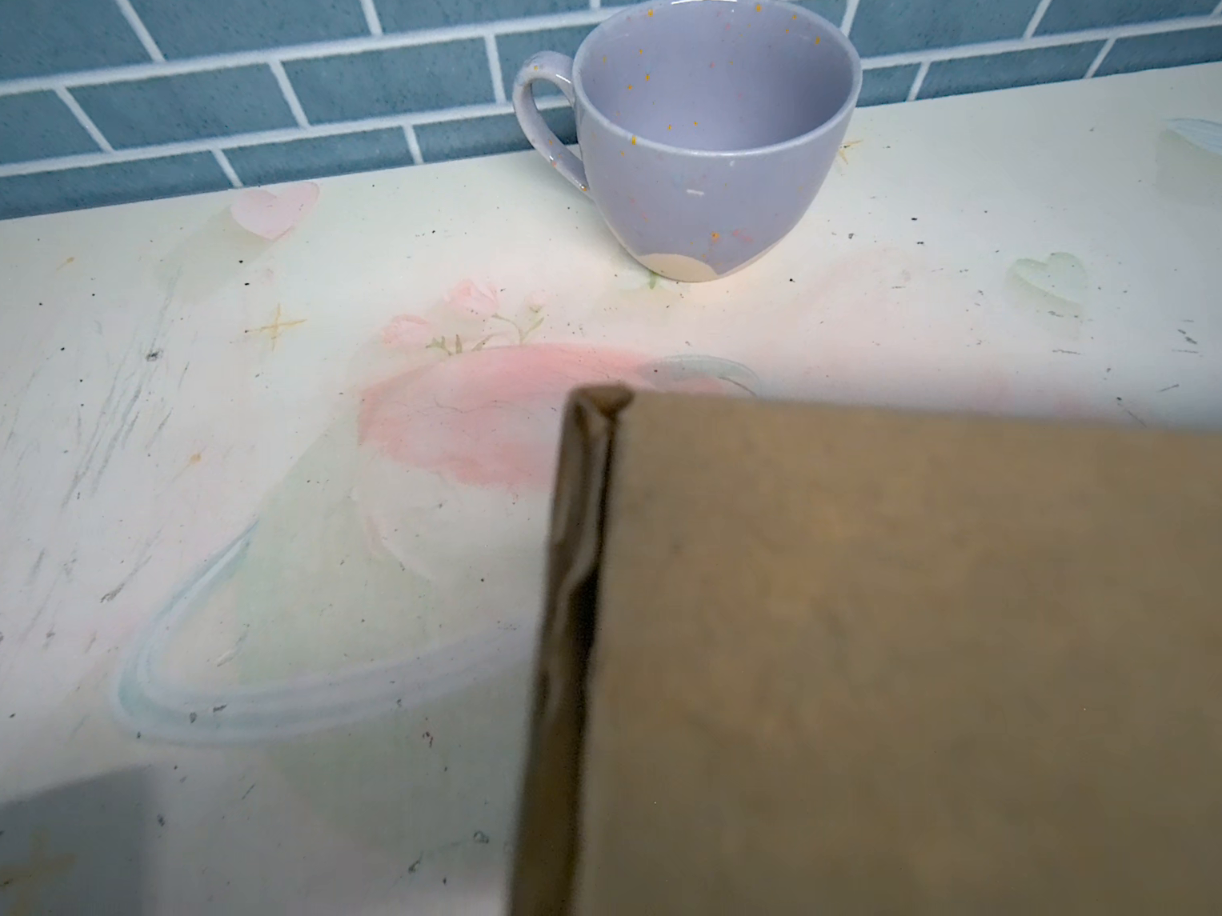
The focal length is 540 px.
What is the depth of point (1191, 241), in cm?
27.5
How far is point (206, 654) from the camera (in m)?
0.20
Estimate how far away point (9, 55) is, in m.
0.30
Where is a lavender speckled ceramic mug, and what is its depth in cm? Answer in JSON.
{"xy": [711, 84], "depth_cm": 27.2}
